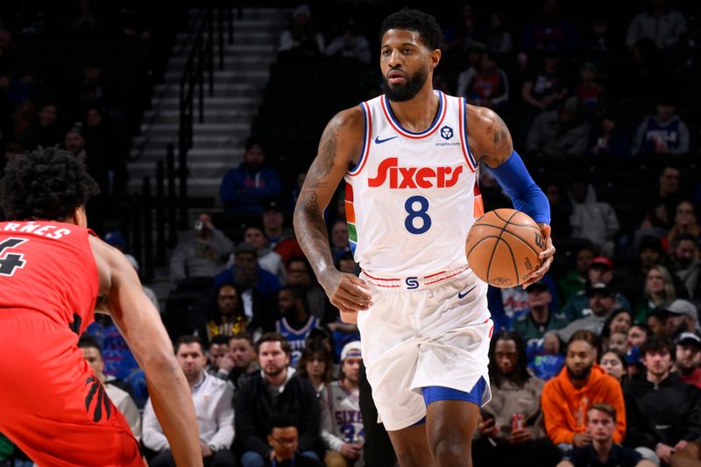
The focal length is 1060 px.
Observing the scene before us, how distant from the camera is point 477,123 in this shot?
192 inches

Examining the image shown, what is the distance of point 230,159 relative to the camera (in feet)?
45.8

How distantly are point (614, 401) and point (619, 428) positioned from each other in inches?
8.7

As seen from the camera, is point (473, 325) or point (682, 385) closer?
point (473, 325)

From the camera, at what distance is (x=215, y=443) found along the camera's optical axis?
8.62m

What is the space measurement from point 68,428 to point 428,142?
2235 mm

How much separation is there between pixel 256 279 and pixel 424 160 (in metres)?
6.10

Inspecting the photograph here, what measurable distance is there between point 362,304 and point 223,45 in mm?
11577

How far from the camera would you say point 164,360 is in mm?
3352

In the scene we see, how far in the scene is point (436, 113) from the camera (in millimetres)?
4863

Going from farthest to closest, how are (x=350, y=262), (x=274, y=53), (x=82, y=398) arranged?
(x=274, y=53) → (x=350, y=262) → (x=82, y=398)

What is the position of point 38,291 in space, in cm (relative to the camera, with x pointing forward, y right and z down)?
(327, -96, 18)

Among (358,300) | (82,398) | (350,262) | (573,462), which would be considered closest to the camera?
(82,398)

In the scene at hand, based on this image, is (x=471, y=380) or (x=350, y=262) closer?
(x=471, y=380)

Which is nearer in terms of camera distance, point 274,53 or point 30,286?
point 30,286

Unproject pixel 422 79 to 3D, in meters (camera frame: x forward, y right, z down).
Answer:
(4.84, 0.33, -0.71)

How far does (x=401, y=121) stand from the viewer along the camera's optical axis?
191 inches

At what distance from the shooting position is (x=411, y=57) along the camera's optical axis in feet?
15.8

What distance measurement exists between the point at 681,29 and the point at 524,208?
10416 millimetres

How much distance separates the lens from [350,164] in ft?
16.0

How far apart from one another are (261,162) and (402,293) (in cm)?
789

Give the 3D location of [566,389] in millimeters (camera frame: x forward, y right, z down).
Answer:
(8797, 1795, 1296)

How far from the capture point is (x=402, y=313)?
4.76 metres
